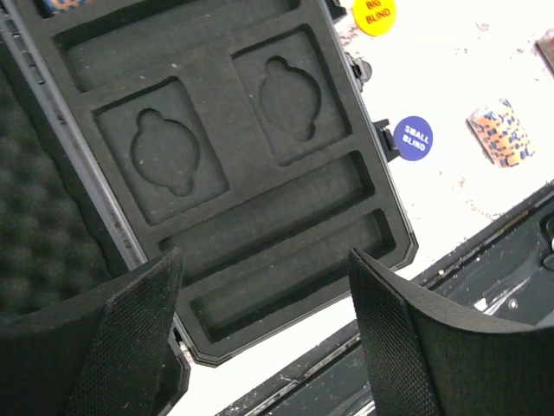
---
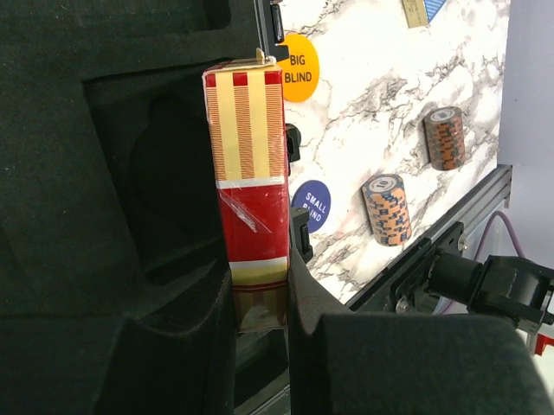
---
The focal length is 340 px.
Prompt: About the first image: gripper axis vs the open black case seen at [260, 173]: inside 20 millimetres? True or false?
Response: False

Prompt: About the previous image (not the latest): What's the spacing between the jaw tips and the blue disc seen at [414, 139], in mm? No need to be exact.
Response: Around 274 millimetres, I'd say.

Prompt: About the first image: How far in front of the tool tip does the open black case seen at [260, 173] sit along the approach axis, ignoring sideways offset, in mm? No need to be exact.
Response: 108 millimetres ahead.

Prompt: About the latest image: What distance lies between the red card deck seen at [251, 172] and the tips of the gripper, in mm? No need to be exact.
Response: About 58 millimetres from the red card deck seen at [251, 172].

